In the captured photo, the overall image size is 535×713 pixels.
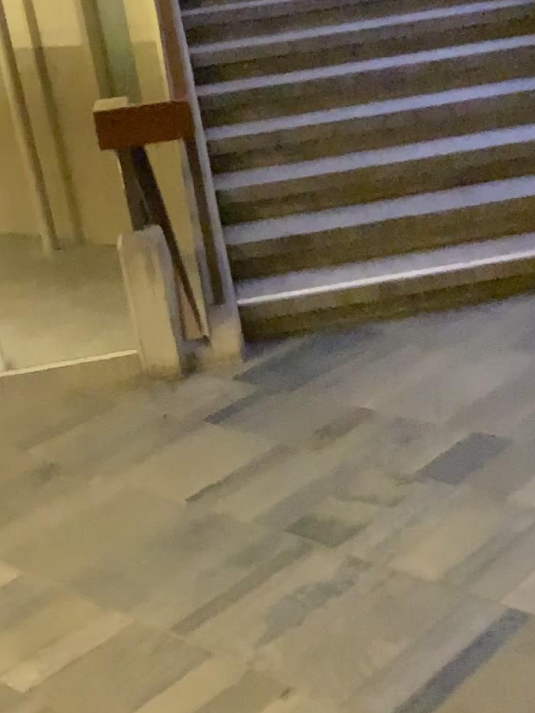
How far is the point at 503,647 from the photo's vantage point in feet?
7.77

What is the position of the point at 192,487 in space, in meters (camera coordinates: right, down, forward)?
(-0.21, 0.37, 3.30)

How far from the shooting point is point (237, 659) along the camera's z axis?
8.16ft

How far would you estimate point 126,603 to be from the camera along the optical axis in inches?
109

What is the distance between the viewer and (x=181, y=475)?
3383 millimetres

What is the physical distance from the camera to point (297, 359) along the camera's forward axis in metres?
4.17

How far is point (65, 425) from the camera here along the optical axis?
3.91 meters

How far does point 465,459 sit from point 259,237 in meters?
1.78

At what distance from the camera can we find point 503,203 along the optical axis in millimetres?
4693

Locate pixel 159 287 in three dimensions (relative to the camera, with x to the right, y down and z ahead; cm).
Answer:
(-38, -25, 417)

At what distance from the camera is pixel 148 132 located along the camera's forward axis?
3.99m

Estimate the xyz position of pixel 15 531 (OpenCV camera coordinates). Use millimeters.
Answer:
(-680, 473, 3220)

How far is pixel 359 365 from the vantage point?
4027mm
